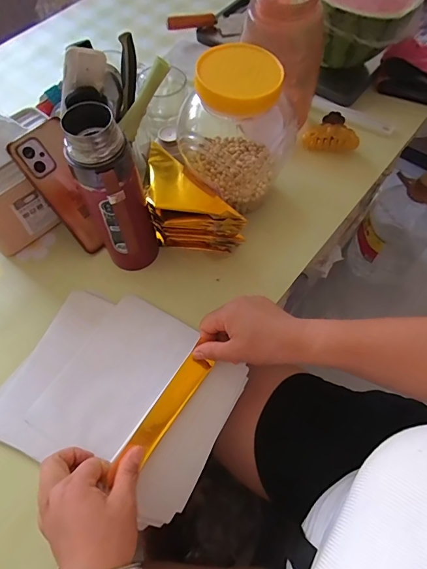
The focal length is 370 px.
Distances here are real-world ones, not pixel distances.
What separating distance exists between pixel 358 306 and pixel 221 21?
0.843 metres

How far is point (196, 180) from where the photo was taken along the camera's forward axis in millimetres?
481

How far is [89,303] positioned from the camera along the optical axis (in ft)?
1.582

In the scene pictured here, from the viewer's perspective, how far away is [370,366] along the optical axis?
0.368 metres

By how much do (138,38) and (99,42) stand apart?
0.077 metres

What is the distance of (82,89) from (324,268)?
23.86 inches

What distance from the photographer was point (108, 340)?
18.20 inches

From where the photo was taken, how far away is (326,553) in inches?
11.01

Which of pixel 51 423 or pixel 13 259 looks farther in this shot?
pixel 13 259

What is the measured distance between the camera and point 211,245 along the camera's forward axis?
0.517 m

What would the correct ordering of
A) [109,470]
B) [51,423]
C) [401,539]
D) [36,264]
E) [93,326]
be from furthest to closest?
[36,264], [93,326], [51,423], [109,470], [401,539]

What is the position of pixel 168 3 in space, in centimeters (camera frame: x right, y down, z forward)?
(-9.9, -61.1, 80.6)

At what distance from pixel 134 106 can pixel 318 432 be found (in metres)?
0.498

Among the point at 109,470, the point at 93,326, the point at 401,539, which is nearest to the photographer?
the point at 401,539

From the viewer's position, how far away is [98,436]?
400 mm

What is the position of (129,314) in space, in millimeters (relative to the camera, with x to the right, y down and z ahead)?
(-107, 39, 475)

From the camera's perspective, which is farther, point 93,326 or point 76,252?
point 76,252

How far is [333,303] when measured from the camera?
3.834 feet

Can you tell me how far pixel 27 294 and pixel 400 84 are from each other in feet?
2.297

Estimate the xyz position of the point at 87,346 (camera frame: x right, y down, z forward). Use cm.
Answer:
(-15.6, 7.7, 46.0)

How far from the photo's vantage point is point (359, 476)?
308 millimetres

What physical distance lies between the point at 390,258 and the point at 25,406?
2.866 ft

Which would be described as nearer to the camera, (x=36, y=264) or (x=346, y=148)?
(x=36, y=264)
